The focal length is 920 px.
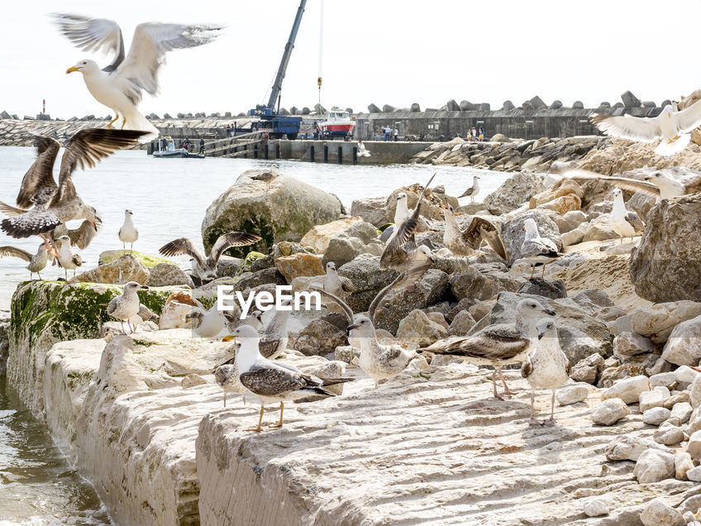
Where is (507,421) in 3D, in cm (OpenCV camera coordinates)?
(85, 85, 490)

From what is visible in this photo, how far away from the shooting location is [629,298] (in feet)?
26.1

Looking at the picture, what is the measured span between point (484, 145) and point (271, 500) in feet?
157

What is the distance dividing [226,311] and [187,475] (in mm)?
3044

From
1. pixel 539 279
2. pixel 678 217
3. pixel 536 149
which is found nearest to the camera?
pixel 678 217

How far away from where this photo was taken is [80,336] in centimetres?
924

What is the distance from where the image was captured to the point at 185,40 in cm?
813

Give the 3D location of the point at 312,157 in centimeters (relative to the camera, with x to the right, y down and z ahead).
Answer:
(-261, -713, 6260)

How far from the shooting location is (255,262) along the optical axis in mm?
12056

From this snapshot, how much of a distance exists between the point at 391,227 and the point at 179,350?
207 inches

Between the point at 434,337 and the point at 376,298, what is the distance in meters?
0.59

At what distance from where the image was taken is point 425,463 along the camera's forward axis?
4.19 meters

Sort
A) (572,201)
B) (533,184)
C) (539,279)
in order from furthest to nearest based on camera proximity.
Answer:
1. (533,184)
2. (572,201)
3. (539,279)

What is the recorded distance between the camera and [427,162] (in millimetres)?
54015

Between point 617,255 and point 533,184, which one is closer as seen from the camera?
point 617,255

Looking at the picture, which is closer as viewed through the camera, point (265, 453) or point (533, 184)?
point (265, 453)

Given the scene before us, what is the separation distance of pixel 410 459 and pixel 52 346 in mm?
5620

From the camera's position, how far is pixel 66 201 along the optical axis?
764 centimetres

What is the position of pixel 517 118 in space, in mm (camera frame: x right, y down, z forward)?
(10249, -8863, 56913)

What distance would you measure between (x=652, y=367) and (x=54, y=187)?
5.07 m

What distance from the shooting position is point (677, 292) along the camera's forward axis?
6.70 metres

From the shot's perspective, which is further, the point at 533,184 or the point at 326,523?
the point at 533,184

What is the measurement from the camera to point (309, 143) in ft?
206
